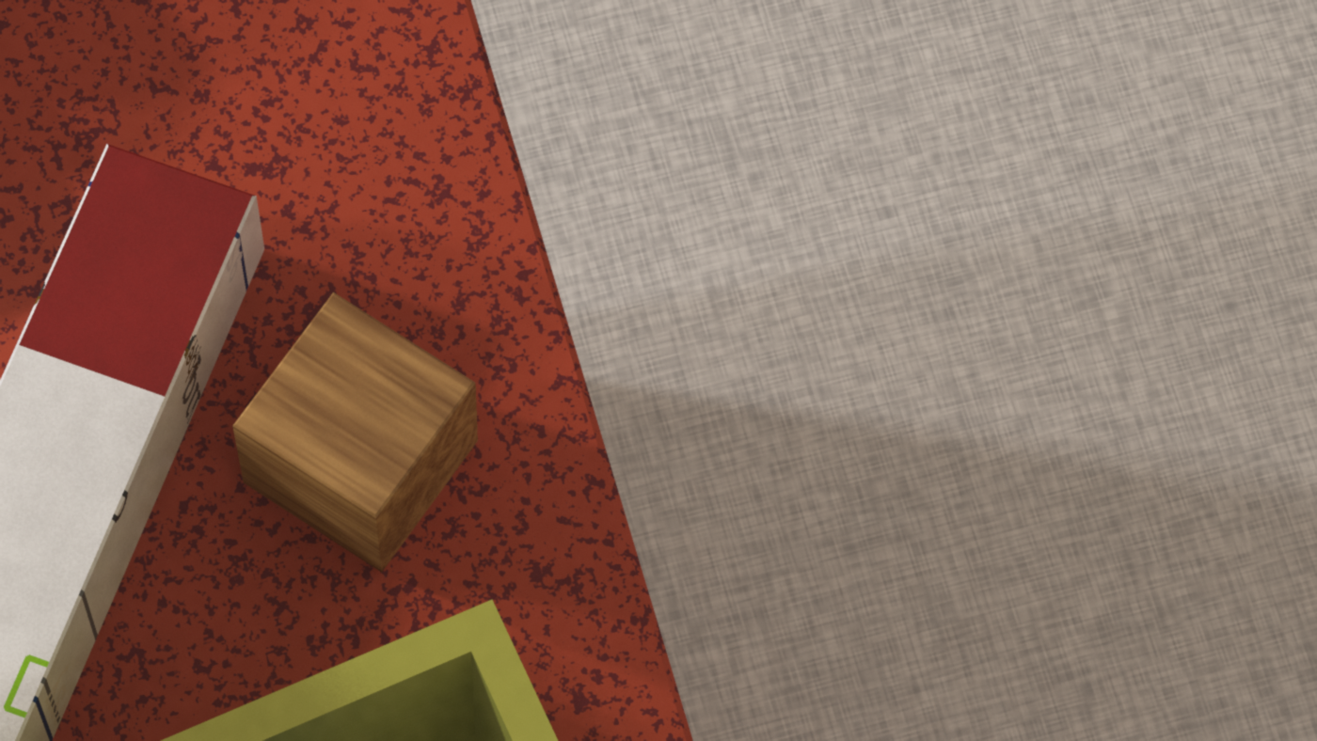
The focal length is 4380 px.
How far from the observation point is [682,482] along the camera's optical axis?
211.2 centimetres

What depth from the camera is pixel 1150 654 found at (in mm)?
2087

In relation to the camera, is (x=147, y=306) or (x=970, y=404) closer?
(x=147, y=306)

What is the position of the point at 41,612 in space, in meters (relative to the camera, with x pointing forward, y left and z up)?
(1.105, 0.155, -0.061)

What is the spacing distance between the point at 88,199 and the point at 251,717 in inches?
6.44

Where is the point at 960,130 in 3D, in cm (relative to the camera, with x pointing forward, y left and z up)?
(218.2, -15.1, 12.0)

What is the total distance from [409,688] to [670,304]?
108.2 centimetres

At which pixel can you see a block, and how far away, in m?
(357, 432), 1.117 m

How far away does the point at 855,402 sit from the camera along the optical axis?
6.984ft

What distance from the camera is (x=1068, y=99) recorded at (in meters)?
2.190

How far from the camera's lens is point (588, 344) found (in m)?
2.136

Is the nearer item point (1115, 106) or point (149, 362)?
point (149, 362)

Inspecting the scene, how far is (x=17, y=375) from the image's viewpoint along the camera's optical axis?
112.7 cm

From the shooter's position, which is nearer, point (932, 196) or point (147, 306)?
point (147, 306)

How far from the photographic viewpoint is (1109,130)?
218.5cm

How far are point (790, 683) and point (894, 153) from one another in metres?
0.280

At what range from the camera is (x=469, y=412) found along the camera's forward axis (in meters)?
1.137

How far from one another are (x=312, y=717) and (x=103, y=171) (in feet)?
0.573
